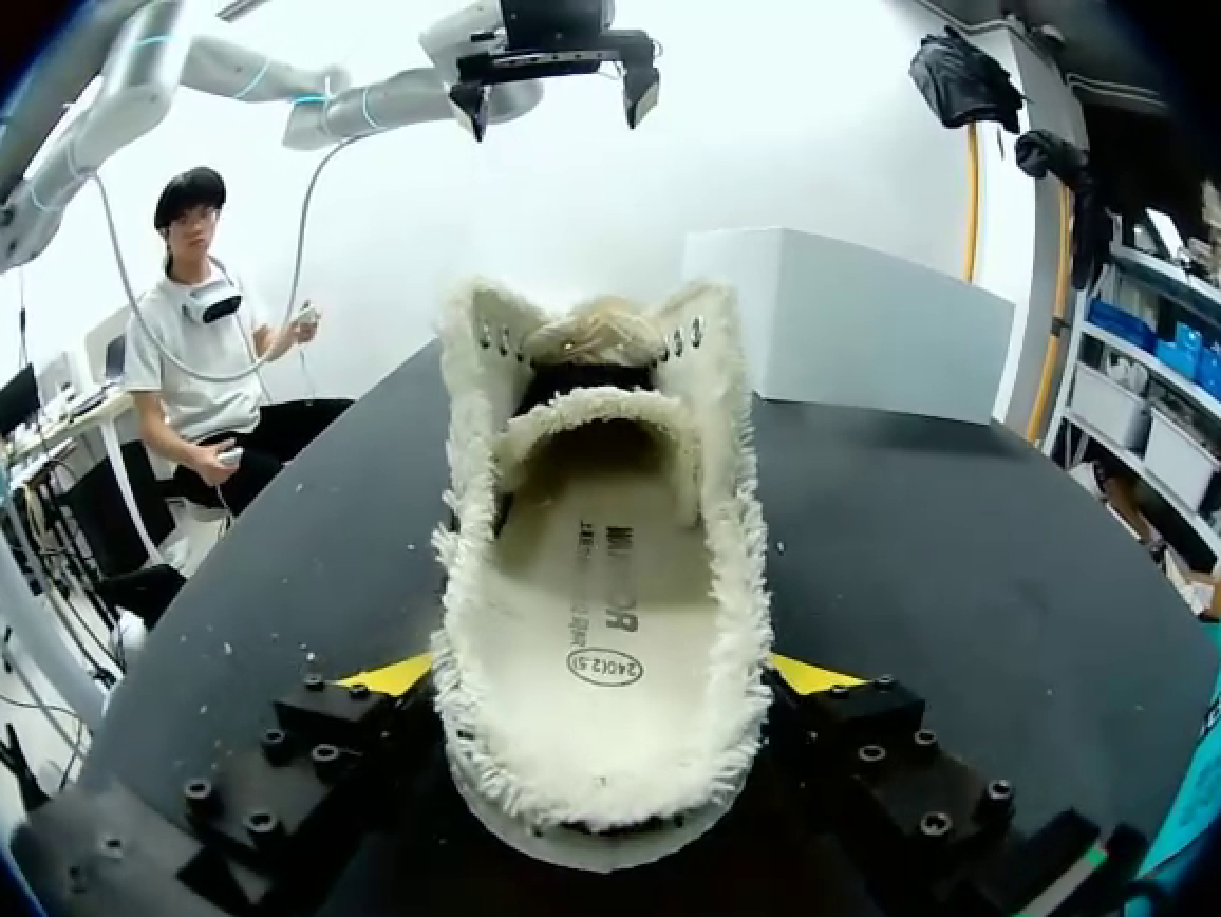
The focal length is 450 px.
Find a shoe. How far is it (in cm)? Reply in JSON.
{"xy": [600, 489], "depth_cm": 16.6}
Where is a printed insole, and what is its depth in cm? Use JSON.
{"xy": [600, 613], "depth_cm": 11.5}
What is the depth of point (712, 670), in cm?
7.7
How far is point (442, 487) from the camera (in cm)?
21.7
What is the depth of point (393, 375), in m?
0.41
